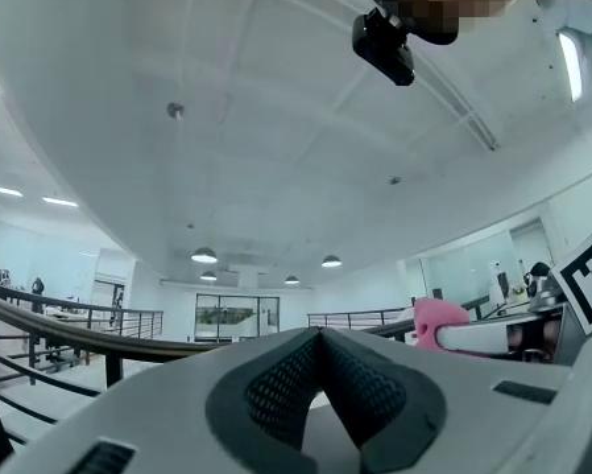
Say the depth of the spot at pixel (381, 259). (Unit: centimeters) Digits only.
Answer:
444
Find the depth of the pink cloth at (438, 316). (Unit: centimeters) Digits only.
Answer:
18
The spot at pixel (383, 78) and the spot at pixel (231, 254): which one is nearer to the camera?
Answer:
spot at pixel (383, 78)
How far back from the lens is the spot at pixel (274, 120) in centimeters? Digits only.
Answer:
250
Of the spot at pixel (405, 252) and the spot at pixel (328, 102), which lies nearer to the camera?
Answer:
spot at pixel (328, 102)
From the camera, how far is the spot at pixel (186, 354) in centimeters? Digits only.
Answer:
63
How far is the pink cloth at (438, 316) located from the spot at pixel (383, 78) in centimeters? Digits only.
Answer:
271
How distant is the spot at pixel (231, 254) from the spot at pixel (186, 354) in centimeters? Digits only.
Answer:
640
